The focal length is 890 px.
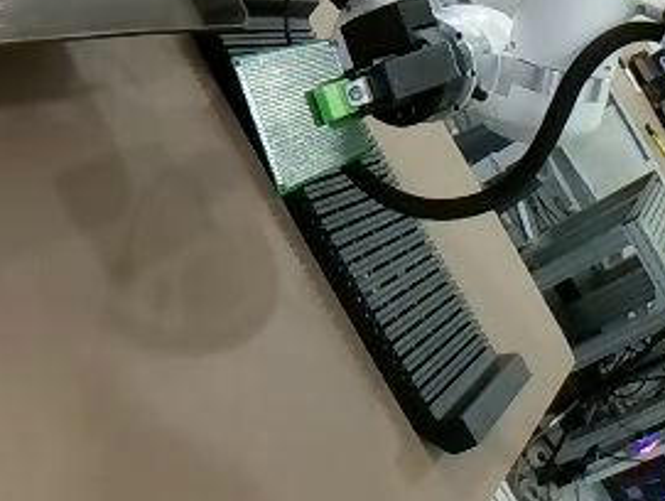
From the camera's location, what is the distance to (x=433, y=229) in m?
0.963

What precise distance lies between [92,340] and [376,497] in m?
0.274

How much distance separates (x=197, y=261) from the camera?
25.71 inches

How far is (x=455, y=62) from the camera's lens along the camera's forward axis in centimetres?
61.9

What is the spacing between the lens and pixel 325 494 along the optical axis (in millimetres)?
642

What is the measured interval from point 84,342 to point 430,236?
1.611ft

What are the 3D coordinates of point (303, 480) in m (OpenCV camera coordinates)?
(-0.023, 0.166, 0.631)

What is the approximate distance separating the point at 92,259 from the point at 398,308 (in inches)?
12.71

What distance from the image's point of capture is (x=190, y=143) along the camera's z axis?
2.336 ft

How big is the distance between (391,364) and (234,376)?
188 mm

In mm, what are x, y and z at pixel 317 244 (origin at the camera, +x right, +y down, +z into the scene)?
(-13, -5, 774)

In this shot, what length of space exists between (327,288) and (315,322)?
0.148 ft

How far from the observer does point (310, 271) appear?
0.758 metres

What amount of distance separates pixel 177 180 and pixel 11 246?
0.180 metres

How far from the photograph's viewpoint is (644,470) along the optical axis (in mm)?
2710

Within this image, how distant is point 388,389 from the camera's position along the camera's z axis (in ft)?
2.523

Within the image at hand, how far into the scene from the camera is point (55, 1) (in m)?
0.537

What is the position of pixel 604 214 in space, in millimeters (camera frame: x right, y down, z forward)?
(900, -123, 2852)
